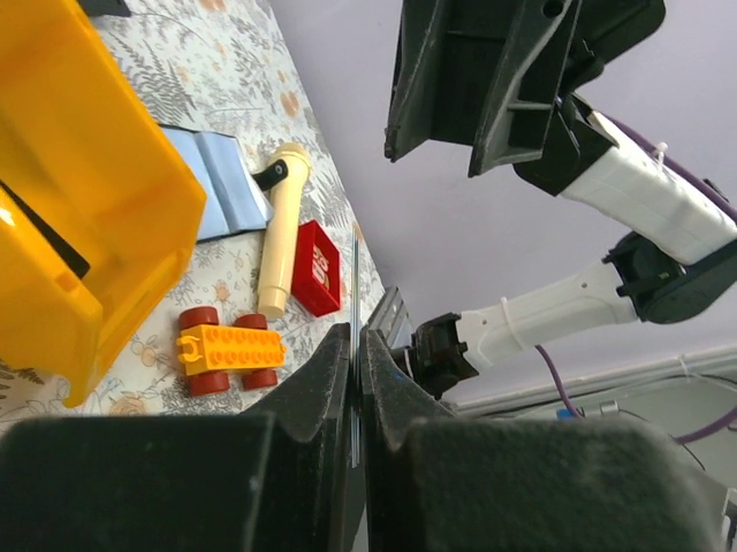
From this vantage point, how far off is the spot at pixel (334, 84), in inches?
About 31.6 inches.
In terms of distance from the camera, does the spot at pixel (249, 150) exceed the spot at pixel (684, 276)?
Yes.
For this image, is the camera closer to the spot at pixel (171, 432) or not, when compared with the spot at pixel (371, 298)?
Yes.
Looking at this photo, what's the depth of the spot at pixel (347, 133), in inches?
About 32.5 inches.
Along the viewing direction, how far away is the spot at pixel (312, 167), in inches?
About 27.3 inches.
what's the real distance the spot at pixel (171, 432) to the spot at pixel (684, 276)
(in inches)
About 20.2 inches.
